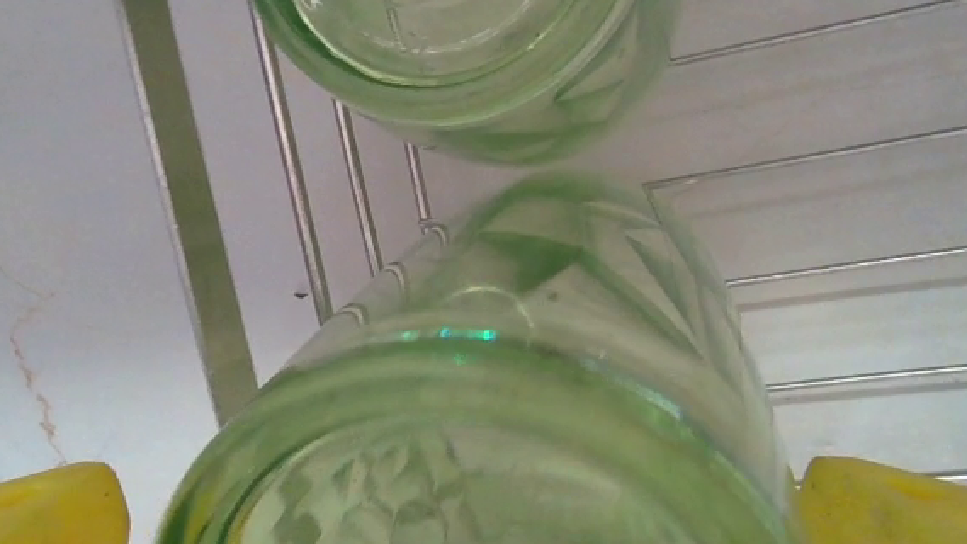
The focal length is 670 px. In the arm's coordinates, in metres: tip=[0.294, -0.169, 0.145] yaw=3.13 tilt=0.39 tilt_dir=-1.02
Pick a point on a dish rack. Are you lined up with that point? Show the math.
Dish rack: pixel (813, 128)
Where the gripper would land: (540, 308)
Gap right in the image ≈ 0.077 m
Gap up in the image ≈ 0.055 m
Image right, in the arm's axes = (cos(yaw), sin(yaw)) = (cos(3.13), sin(3.13)) = (-1.000, 0.012)
Image up, in the arm's axes = (-sin(yaw), cos(yaw)) = (-0.012, -1.000)
Move = gap right × image right + gap up × image up = 0.077 × (-1.000, 0.012) + 0.055 × (-0.012, -1.000) = (-0.078, -0.054) m
Goal = tip + move = (0.294, -0.169) + (-0.078, -0.054) = (0.216, -0.223) m
Distance to move = √((-0.078)² + (-0.054)²) = 0.095 m
Lined up (within 0.02 m)? 0.095 ≥ 0.02, so no
